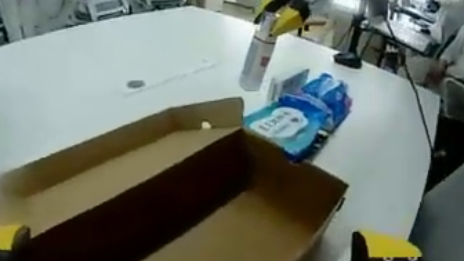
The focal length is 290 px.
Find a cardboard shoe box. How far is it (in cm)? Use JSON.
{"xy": [167, 221], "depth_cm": 31.2}
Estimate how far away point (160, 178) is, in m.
0.287
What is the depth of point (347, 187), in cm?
26.5
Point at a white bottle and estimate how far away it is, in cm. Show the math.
Location: (263, 44)
Opposite edges: (247, 90), (272, 14)
Apparent span = sqrt((272 - 247)**2 + (90 - 14)**2) = 80 px
Physical span ~ 11.7 cm
Depth = focal length * physical span / apparent span = 290 * 11.7 / 80 = 42.4 cm
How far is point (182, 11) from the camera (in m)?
1.291
